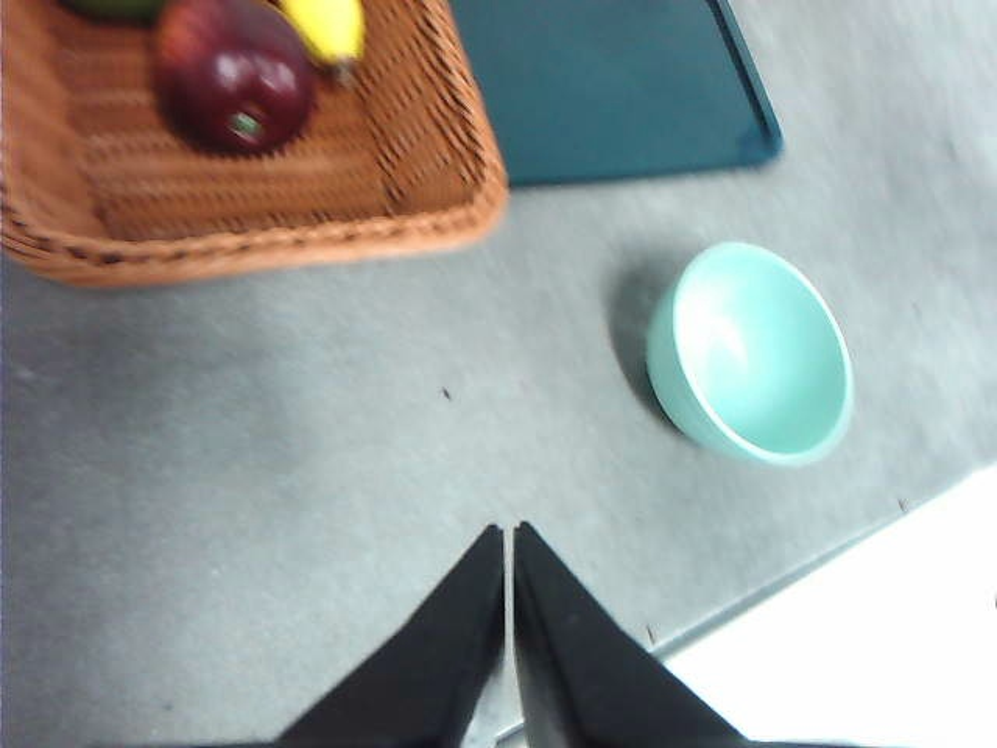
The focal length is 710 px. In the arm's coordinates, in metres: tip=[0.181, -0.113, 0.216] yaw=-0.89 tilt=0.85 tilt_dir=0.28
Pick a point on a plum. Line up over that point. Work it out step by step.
Plum: at (236, 92)
Going straight down, the gripper lands at: (320, 624)
Offset right in the image ≈ -0.064 m
Offset up in the image ≈ 0.192 m
Image right, in the arm's axes = (cos(yaw), sin(yaw)) = (cos(-0.89), sin(-0.89)) = (0.629, -0.777)
Image up, in the arm's axes = (-sin(yaw), cos(yaw)) = (0.777, 0.629)
Move = offset right × image right + offset up × image up = -0.064 × (0.629, -0.777) + 0.192 × (0.777, 0.629) = (0.109, 0.170) m
Goal = tip + move = (0.181, -0.113) + (0.109, 0.170) = (0.290, 0.057) m
Length of the move = √(0.109² + 0.170²) = 0.202 m
Lined up to begin with (within 0.02 m)? 0.202 ≥ 0.02, so no
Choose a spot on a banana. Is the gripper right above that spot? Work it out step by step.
Banana: at (329, 24)
Going straight down, the gripper lands at: (320, 624)
Offset right in the image ≈ -0.032 m
Offset up in the image ≈ 0.251 m
Image right, in the arm's axes = (cos(yaw), sin(yaw)) = (cos(-0.89), sin(-0.89)) = (0.629, -0.777)
Image up, in the arm's axes = (-sin(yaw), cos(yaw)) = (0.777, 0.629)
Move = offset right × image right + offset up × image up = -0.032 × (0.629, -0.777) + 0.251 × (0.777, 0.629) = (0.175, 0.183) m
Goal = tip + move = (0.181, -0.113) + (0.175, 0.183) = (0.356, 0.070) m
Length of the move = √(0.175² + 0.183²) = 0.253 m
Lined up (within 0.02 m)? 0.253 ≥ 0.02, so no
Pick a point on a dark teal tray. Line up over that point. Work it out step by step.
Dark teal tray: at (623, 86)
Going straight down, the gripper lands at: (320, 624)
Offset right in the image ≈ 0.157 m
Offset up in the image ≈ 0.332 m
Image right, in the arm's axes = (cos(yaw), sin(yaw)) = (cos(-0.89), sin(-0.89)) = (0.629, -0.777)
Image up, in the arm's axes = (-sin(yaw), cos(yaw)) = (0.777, 0.629)
Move = offset right × image right + offset up × image up = 0.157 × (0.629, -0.777) + 0.332 × (0.777, 0.629) = (0.357, 0.087) m
Goal = tip + move = (0.181, -0.113) + (0.357, 0.087) = (0.538, -0.026) m
Length of the move = √(0.357² + 0.087²) = 0.367 m
Lined up to begin with (within 0.02 m)? 0.367 ≥ 0.02, so no
